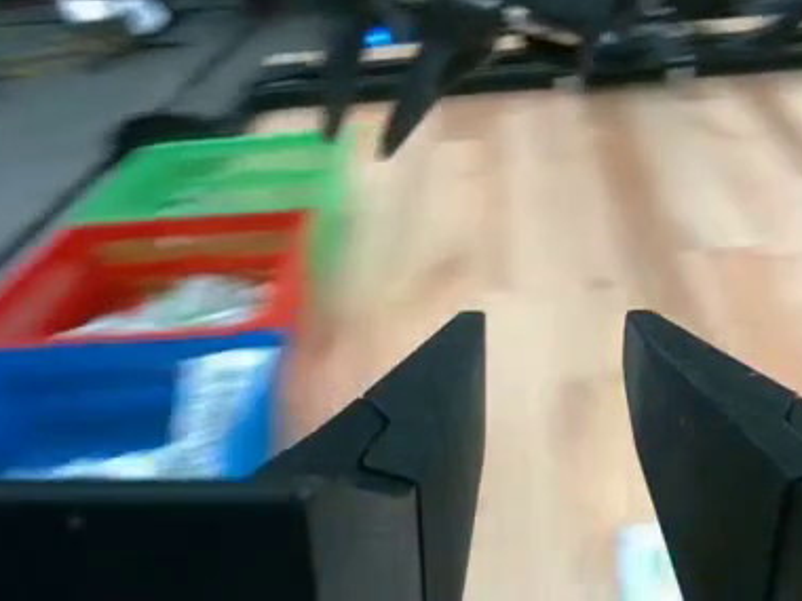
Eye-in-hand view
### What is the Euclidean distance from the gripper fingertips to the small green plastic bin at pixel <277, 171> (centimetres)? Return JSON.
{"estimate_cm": 42.5}

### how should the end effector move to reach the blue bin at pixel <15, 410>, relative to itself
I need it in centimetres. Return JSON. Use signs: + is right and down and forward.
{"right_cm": -23.6, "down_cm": 13.3, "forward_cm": 17.2}

